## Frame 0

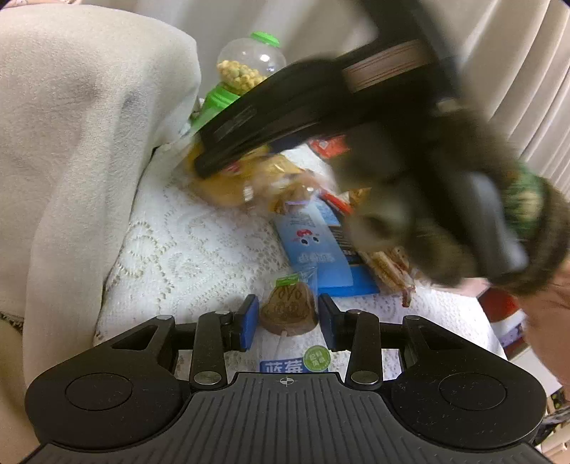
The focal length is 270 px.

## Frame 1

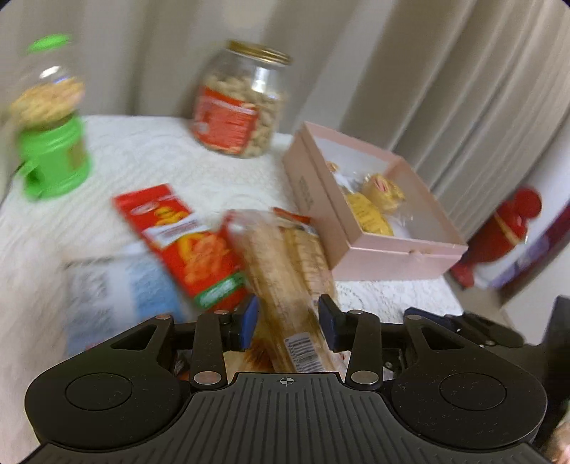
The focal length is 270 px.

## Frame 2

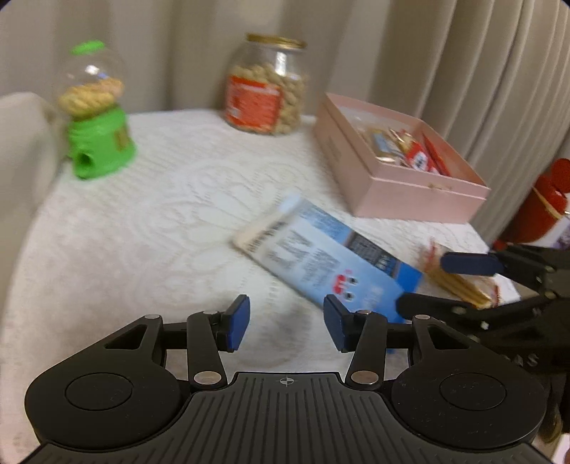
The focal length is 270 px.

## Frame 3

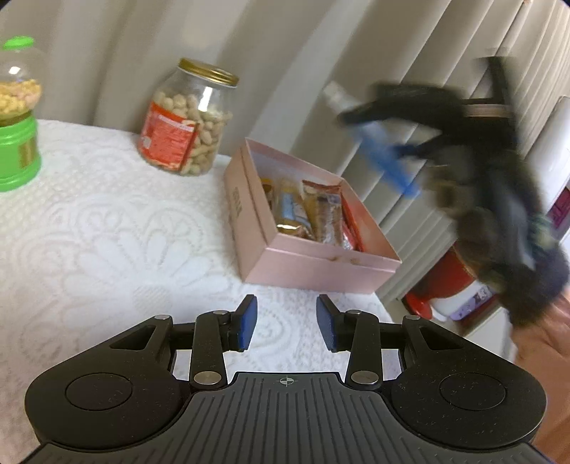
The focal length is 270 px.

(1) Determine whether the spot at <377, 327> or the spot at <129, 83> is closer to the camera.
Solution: The spot at <377, 327> is in front.
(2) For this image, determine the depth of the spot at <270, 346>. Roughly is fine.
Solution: Approximately 21cm.
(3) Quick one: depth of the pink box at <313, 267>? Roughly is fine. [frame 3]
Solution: 27cm from the camera.
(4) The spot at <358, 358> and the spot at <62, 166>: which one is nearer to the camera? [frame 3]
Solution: Should be the spot at <358, 358>.
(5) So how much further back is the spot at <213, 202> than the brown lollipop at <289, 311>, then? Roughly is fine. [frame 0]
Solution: 8cm.
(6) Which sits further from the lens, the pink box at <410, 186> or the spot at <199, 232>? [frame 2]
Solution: I'd go with the pink box at <410, 186>.
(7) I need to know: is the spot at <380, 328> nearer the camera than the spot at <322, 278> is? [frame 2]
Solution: yes
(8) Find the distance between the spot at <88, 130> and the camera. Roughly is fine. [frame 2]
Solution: Roughly 20cm.
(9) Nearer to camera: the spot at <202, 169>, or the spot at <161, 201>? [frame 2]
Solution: The spot at <161, 201> sits closer.
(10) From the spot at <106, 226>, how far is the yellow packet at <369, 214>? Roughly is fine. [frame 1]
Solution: 28cm
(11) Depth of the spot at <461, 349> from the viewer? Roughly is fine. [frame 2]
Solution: 6cm, roughly.
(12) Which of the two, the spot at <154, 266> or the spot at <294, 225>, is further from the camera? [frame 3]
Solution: Looks like the spot at <294, 225>.
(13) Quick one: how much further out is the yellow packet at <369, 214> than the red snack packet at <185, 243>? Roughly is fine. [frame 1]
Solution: The yellow packet at <369, 214> sits 12cm further back.
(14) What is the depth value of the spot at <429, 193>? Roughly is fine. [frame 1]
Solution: 35cm.
